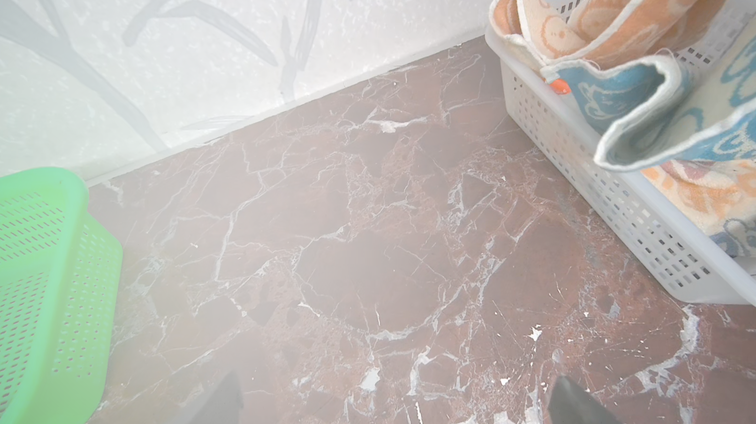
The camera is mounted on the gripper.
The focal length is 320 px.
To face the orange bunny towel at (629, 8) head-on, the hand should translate 17.1 cm to the right and 11.0 cm up.
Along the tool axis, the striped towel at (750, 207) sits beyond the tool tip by 19.1 cm.
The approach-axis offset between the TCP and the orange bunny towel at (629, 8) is 20.1 cm.
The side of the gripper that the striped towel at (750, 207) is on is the right.
